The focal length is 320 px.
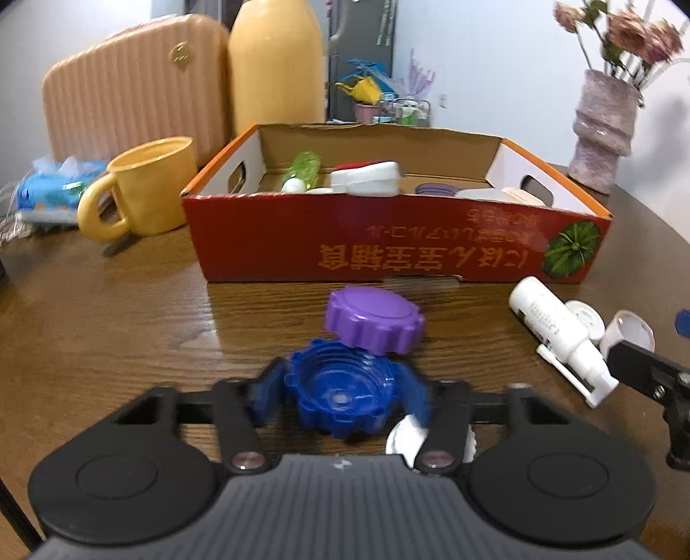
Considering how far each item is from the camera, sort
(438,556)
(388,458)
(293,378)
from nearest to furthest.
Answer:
(438,556) → (388,458) → (293,378)

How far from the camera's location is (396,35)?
6.925 feet

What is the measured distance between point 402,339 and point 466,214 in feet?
0.306

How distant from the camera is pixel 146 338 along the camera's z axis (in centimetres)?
18.1

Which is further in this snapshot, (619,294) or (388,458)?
(619,294)

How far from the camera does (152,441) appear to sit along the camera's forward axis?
0.058 meters

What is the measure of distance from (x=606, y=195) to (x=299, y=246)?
0.637 meters

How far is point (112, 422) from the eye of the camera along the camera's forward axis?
0.063 metres

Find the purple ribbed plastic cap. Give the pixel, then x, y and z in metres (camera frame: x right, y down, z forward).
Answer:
(374, 319), at (0.014, 0.015, 0.151)

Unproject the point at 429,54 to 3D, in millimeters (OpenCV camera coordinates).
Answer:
(547, -1493, 1610)

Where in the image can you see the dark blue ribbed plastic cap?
[343, 394]

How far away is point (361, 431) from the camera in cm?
14.0

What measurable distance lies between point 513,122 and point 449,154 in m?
0.943

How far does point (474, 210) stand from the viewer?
7.34 inches

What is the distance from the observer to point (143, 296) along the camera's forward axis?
21.1cm

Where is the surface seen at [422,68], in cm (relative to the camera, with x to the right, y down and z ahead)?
(52.8, -147.0, 175.4)

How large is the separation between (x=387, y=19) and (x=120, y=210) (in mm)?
2957

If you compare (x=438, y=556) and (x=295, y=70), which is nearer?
(x=438, y=556)

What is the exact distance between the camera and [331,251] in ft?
0.677
